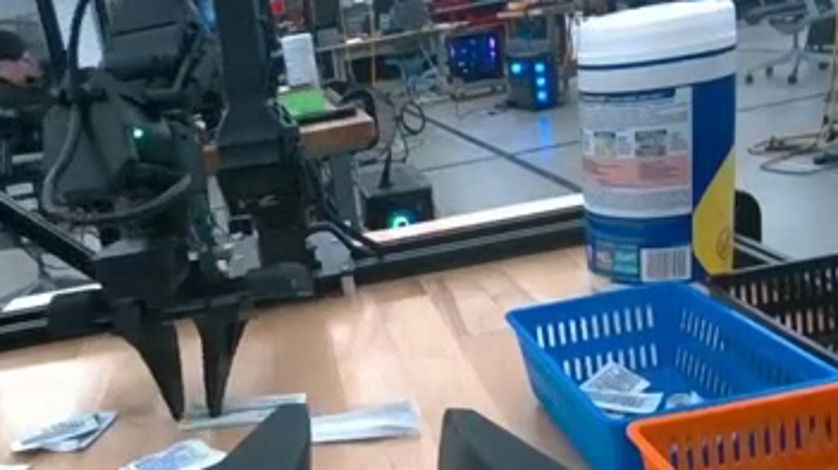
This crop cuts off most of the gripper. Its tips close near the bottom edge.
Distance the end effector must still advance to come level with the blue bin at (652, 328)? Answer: 373 mm
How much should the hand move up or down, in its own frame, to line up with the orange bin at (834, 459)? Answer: down by 129 mm
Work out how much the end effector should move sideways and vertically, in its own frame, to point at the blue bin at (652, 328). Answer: right by 213 mm, down by 118 mm
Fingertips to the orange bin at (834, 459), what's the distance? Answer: 352 mm
